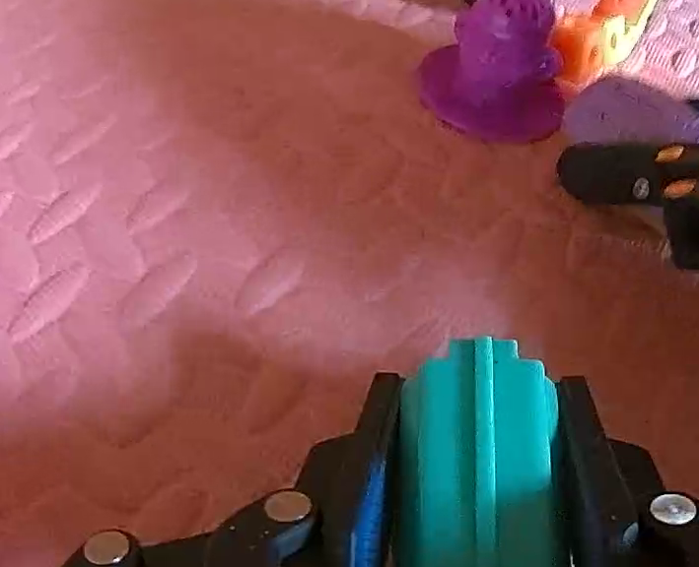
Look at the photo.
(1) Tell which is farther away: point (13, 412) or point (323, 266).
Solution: It would be point (323, 266).
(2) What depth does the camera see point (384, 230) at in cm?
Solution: 17.2 centimetres, roughly.
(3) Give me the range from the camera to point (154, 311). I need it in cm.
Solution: 15.3 centimetres from the camera.
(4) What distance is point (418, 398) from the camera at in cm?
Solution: Roughly 10.0 centimetres.
